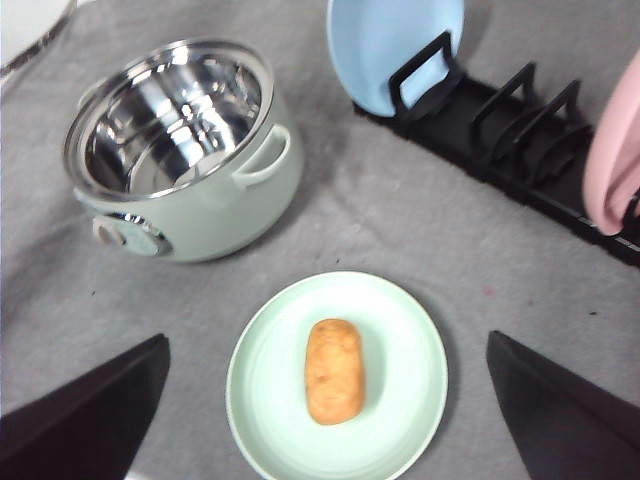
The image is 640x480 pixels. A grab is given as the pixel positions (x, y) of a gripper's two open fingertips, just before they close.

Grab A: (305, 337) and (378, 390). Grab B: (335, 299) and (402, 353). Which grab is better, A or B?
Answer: A

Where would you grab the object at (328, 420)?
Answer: [[300, 375], [378, 368]]

